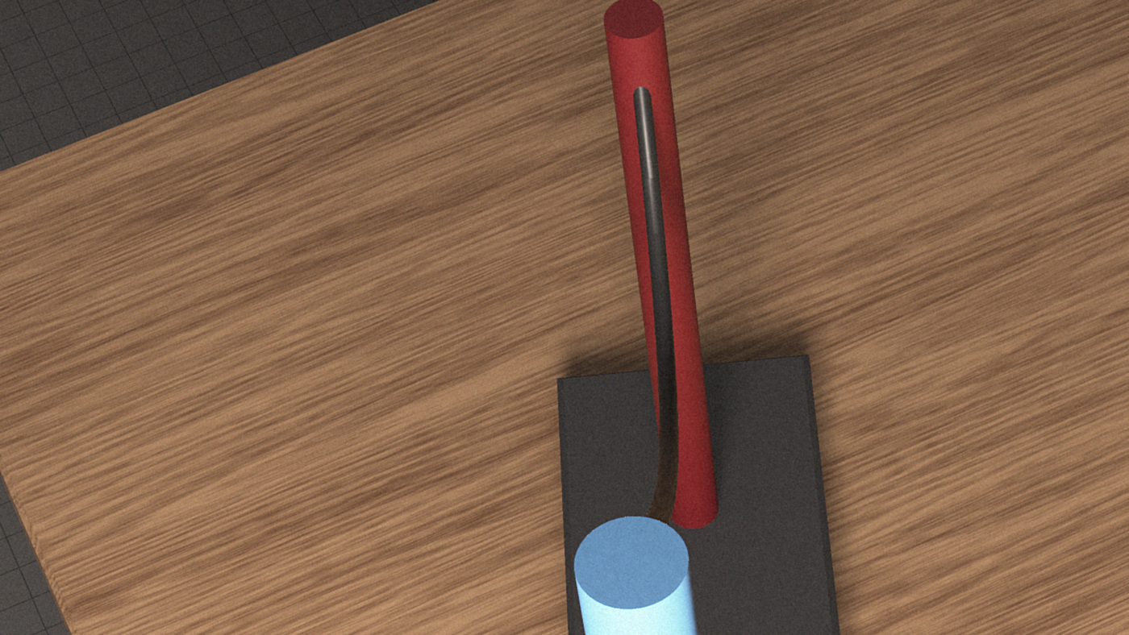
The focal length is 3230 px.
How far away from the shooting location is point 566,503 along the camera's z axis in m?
0.867

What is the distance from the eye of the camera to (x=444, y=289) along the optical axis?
3.086ft

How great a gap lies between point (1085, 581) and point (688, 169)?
188 mm

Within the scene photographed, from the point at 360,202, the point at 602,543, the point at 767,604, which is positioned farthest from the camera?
the point at 360,202

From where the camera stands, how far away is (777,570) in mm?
845

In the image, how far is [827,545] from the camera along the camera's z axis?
850mm

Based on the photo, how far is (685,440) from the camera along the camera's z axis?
82.8 cm

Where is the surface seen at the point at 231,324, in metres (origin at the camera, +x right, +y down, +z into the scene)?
(-0.097, 0.002, 0.940)

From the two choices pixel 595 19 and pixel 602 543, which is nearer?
pixel 602 543

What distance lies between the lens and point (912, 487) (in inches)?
34.50

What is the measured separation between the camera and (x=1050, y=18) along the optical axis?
38.85 inches

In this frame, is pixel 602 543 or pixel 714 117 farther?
pixel 714 117

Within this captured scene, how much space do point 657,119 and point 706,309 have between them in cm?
19.2

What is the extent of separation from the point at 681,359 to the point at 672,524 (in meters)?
0.071

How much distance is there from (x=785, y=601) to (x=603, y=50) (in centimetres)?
22.9

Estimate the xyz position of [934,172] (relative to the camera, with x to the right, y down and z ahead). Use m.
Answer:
(0.109, -0.043, 0.950)

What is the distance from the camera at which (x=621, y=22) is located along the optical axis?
722mm

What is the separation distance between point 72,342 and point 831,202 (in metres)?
0.226

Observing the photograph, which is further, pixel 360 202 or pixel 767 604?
pixel 360 202

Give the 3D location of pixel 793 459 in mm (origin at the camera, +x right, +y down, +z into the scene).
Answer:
(62, 38, 868)

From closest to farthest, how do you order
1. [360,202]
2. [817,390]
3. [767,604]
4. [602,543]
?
[602,543] < [767,604] < [817,390] < [360,202]

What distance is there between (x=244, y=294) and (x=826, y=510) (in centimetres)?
19.5

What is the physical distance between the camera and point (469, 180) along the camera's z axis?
96.8 cm
